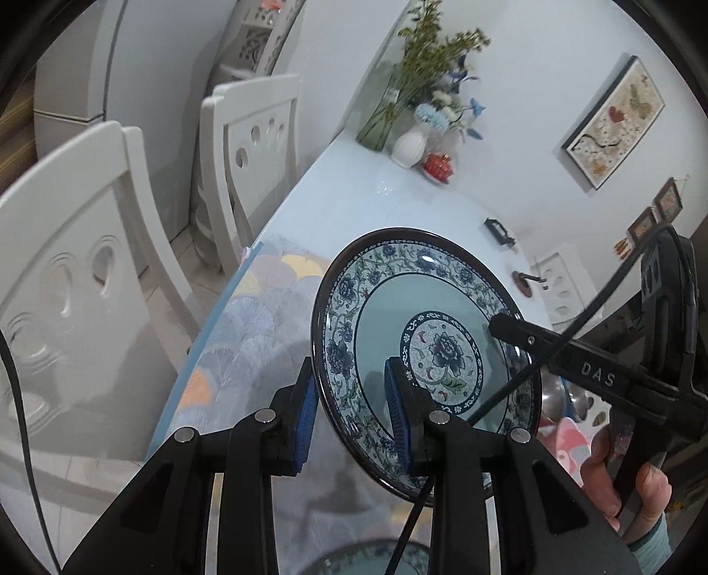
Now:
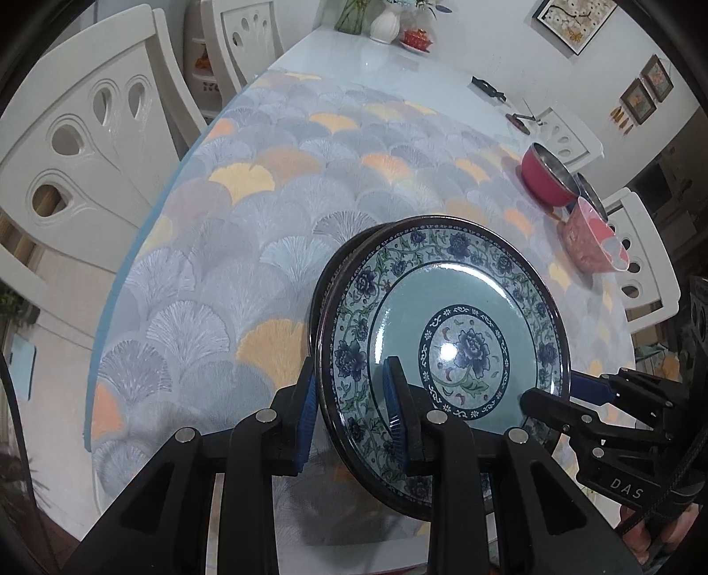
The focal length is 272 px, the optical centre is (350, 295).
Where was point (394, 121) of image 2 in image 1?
hidden
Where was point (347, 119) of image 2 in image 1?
hidden
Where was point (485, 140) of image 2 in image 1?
hidden
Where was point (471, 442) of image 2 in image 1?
on the gripper
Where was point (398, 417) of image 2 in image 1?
on the gripper
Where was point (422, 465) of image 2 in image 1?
on the gripper
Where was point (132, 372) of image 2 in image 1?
out of view
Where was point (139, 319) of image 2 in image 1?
out of view
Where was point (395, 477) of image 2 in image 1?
on the gripper
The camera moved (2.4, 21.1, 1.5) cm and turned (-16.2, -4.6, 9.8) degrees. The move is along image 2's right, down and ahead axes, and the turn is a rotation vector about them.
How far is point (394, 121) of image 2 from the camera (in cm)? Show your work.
In image 1: hidden, so can't triangulate
Estimated depth ≈ 30.8 cm
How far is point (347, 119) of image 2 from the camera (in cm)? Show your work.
In image 1: hidden, so can't triangulate
Estimated depth ≈ 27.9 cm
